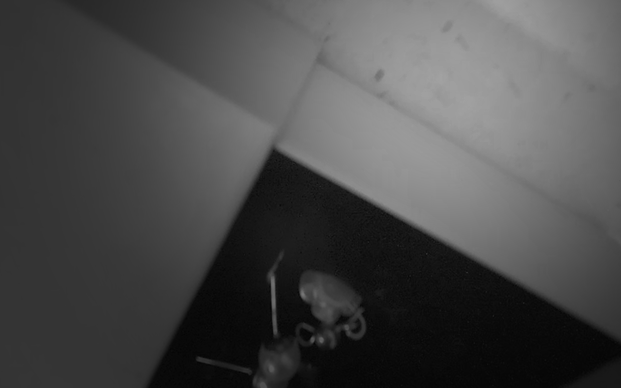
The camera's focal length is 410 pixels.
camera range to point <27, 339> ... 72 mm
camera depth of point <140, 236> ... 61 mm
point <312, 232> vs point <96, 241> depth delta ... 28 mm
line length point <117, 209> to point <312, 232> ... 42 mm
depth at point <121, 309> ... 68 mm
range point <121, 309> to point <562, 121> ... 82 mm
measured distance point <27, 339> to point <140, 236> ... 33 mm
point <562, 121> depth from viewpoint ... 76 mm
